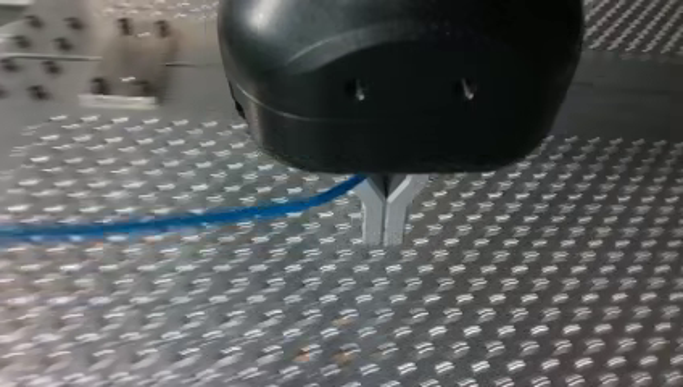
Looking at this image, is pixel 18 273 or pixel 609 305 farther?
pixel 609 305

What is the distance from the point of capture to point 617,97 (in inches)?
17.29

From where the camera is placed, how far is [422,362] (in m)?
0.258

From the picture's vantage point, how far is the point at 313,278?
0.281m

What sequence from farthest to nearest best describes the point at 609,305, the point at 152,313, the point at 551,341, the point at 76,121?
the point at 76,121 → the point at 609,305 → the point at 551,341 → the point at 152,313

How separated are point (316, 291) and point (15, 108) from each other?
24.7 cm

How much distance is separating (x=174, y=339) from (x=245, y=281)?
47mm

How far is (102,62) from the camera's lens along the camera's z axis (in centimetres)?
37.3

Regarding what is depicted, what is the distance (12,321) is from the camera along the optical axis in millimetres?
243

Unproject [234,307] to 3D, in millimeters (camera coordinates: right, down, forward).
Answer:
(-61, 53, 264)

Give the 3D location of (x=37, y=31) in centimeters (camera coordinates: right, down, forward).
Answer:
(-24.8, -14.2, 39.2)

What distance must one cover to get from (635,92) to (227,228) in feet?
1.267

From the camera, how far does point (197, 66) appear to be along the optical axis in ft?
1.280

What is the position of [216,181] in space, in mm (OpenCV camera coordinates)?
(-85, -18, 318)

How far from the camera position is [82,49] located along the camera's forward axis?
1.265 feet

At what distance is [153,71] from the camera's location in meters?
0.374

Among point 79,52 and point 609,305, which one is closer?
point 609,305

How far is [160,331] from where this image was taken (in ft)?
0.821

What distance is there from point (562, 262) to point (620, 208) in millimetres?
78

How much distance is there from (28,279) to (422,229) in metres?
0.225

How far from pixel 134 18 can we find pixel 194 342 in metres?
0.306

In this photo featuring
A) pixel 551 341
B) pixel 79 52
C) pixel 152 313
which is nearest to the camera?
pixel 152 313

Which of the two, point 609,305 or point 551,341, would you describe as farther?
point 609,305
